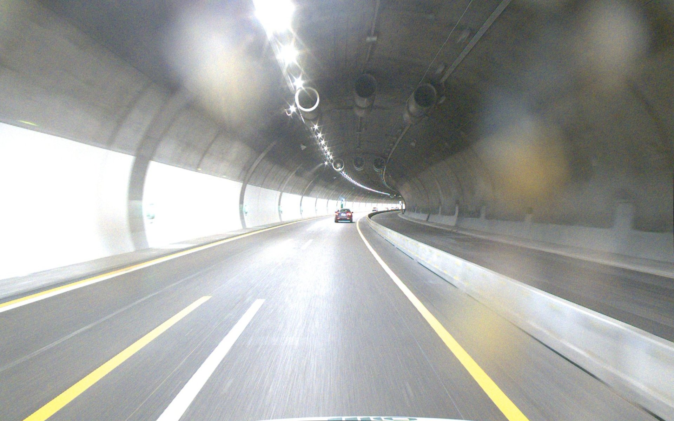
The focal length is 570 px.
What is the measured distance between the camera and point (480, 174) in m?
38.9

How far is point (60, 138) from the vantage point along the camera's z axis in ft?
44.3

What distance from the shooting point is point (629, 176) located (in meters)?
19.3

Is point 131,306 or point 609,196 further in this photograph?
point 609,196

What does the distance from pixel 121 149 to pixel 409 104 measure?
17.3m

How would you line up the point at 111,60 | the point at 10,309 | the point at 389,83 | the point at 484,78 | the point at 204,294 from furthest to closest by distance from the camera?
the point at 389,83, the point at 484,78, the point at 111,60, the point at 204,294, the point at 10,309

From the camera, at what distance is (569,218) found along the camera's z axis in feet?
79.6

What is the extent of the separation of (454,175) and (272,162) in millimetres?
15304

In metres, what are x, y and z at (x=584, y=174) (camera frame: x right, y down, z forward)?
(9.70, -1.24, 22.73)

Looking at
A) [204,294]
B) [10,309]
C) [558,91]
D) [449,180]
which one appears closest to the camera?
[10,309]

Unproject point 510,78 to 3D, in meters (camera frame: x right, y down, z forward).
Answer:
(6.79, -4.97, 22.93)

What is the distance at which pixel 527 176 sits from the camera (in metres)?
29.4

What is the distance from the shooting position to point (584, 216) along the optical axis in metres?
22.9

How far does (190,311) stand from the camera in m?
8.18

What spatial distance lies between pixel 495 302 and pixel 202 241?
53.7ft

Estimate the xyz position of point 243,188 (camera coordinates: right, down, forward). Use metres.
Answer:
(-6.88, -1.24, 39.19)

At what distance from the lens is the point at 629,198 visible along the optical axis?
63.4 feet

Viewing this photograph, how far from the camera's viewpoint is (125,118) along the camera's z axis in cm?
1659

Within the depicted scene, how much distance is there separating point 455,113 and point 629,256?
16.7m

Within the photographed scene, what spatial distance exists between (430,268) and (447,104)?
1889 cm

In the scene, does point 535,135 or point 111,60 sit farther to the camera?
point 535,135

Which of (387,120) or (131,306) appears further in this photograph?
(387,120)

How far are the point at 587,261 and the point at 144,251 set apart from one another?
13.8m
